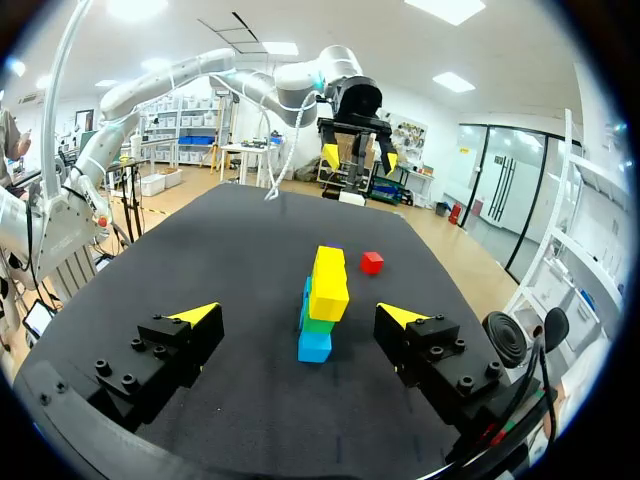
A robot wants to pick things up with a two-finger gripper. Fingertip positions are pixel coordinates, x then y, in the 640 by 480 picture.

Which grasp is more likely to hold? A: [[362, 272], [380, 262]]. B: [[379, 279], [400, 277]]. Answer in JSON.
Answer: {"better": "A", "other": "misses"}

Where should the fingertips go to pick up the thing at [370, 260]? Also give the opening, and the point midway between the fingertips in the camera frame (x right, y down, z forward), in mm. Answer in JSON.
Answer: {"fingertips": [[357, 260], [383, 272]], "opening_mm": 55, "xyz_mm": [120, 63, 385]}

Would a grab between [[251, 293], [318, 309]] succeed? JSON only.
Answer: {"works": false, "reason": "finger_hits_object"}

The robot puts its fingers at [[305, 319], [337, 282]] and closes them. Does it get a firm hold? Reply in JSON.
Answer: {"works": false, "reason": "finger_hits_object"}

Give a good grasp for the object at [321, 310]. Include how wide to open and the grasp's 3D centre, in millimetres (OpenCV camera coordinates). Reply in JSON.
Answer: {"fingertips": [[299, 282], [349, 299]], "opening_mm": 58, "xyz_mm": [19, 64, 228]}

